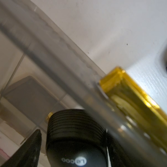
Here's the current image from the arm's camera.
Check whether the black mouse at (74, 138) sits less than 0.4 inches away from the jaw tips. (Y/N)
N
